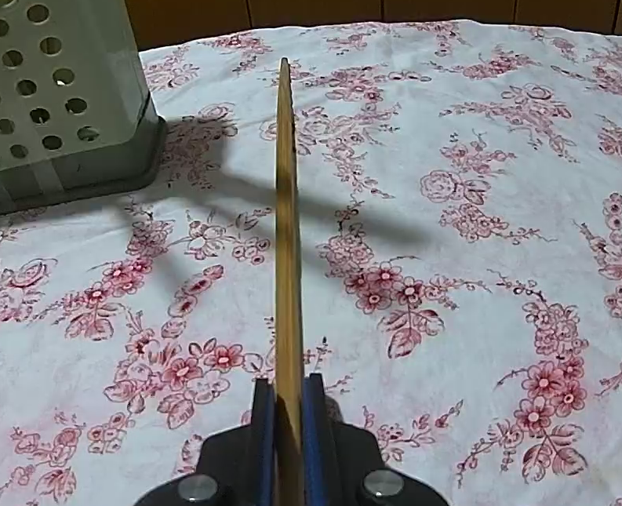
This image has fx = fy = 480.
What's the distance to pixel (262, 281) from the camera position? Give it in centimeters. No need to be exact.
Approximately 16 centimeters
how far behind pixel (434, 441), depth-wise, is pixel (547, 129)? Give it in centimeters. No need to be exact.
Approximately 10 centimeters
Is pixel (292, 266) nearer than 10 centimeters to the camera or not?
No
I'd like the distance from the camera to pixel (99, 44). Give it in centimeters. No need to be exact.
Approximately 16 centimeters
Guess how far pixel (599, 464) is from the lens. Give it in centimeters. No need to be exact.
Approximately 11 centimeters
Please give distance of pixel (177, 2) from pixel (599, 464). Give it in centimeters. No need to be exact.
Approximately 140 centimeters
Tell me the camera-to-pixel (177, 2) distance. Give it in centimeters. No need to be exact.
Approximately 119 centimeters
